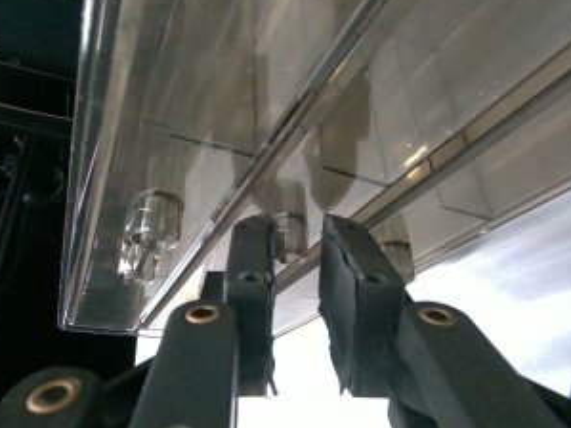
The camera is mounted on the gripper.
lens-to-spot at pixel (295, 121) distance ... 6.4 cm
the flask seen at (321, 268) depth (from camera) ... not in the image
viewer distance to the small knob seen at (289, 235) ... 8.8 cm
